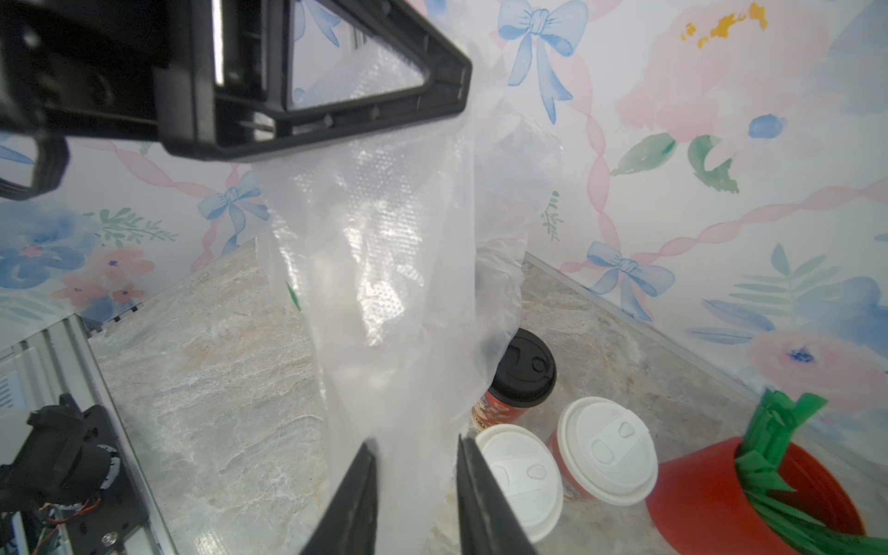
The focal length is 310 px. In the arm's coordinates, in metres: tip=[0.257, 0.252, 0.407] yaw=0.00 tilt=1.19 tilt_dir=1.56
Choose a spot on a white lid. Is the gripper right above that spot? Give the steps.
White lid: at (519, 459)
Spot straight below the gripper: (416, 546)
Gap right in the picture ≈ 0.093 m
Gap up in the picture ≈ 0.049 m
Picture right, in the arm's axes = (cos(yaw), sin(yaw)) = (cos(0.00), sin(0.00)) = (1.000, 0.000)
Picture up, in the arm's axes = (-sin(yaw), cos(yaw)) = (0.000, 1.000)
Move = gap right × picture right + gap up × picture up = 0.093 × (1.000, 0.000) + 0.049 × (0.000, 1.000) = (0.093, 0.049) m
New position = tip + move = (0.257, 0.252) + (0.093, 0.049) = (0.350, 0.301) m
Distance to move = √(0.093² + 0.049²) = 0.105 m
Lined up (within 0.02 m)? 0.105 ≥ 0.02, so no
